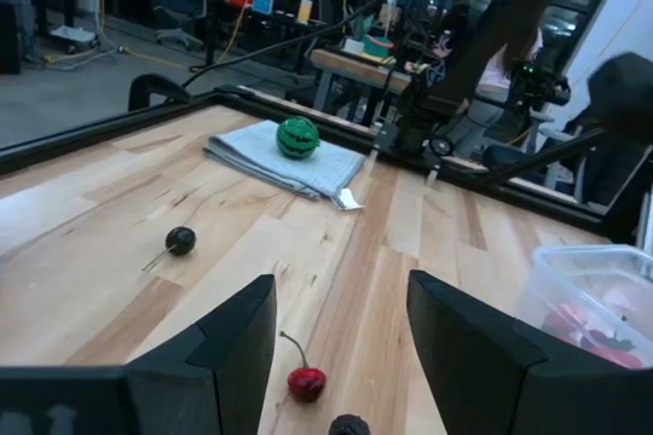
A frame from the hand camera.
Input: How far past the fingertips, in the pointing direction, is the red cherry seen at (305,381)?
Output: 9.6 cm
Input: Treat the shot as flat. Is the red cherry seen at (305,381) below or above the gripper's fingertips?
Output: below
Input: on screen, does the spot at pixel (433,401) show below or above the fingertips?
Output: below
